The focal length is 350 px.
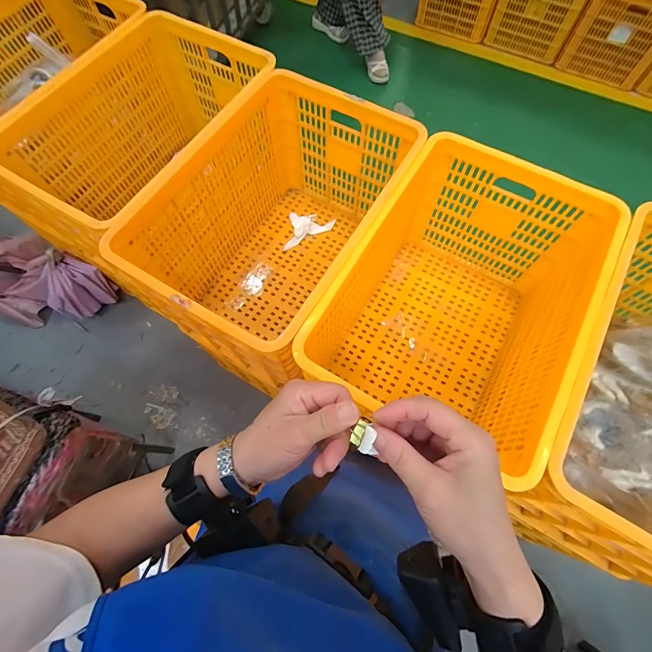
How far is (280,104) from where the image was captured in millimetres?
900

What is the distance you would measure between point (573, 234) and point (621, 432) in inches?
16.57

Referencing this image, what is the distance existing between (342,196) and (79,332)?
111.1 cm

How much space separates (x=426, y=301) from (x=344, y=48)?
197.9 centimetres

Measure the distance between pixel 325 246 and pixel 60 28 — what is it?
1.09 meters

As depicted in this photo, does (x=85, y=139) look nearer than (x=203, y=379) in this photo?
Yes

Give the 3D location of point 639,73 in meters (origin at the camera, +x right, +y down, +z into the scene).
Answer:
(1.599, -1.290, 1.789)

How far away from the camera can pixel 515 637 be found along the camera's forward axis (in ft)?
0.68

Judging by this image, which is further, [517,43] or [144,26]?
[517,43]

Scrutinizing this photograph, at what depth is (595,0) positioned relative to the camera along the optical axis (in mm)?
1676

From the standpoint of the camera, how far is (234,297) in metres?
1.03

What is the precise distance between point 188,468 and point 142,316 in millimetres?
1257

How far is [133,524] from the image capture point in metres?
0.28

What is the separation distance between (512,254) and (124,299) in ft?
4.51

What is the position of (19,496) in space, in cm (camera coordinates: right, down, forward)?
(-55.6, 31.0, 63.7)

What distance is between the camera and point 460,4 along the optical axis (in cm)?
193.2

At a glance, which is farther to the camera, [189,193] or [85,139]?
[85,139]

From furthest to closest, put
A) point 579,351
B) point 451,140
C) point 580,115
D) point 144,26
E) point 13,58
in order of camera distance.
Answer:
1. point 580,115
2. point 13,58
3. point 144,26
4. point 451,140
5. point 579,351

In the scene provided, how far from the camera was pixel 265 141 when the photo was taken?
3.081ft

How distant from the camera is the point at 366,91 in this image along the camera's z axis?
2089 millimetres

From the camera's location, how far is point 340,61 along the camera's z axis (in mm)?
2167

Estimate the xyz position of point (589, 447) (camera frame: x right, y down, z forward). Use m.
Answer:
(0.520, 0.241, 0.693)

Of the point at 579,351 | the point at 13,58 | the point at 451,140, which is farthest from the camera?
the point at 13,58
